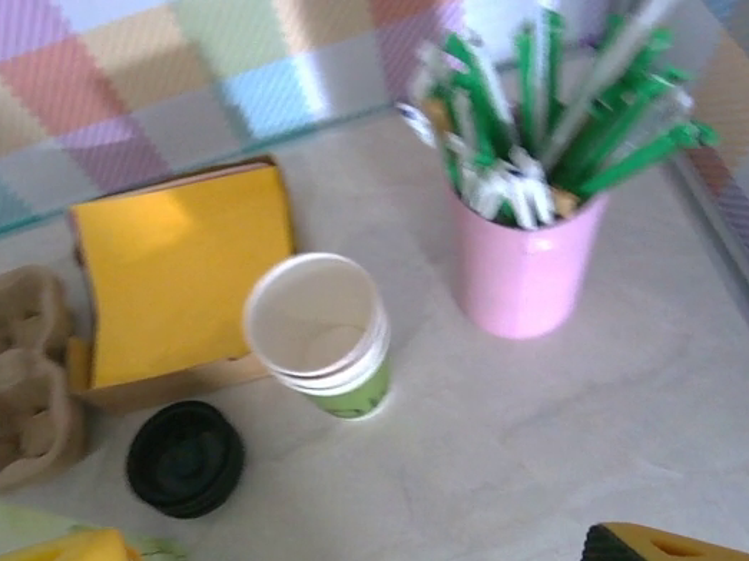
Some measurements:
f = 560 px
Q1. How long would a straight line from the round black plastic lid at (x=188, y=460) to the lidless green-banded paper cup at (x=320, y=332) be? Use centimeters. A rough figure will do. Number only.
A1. 15

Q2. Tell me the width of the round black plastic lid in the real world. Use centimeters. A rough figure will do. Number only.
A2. 9

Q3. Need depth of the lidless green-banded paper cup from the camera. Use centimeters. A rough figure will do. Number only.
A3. 44

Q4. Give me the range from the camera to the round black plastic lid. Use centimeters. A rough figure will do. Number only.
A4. 46

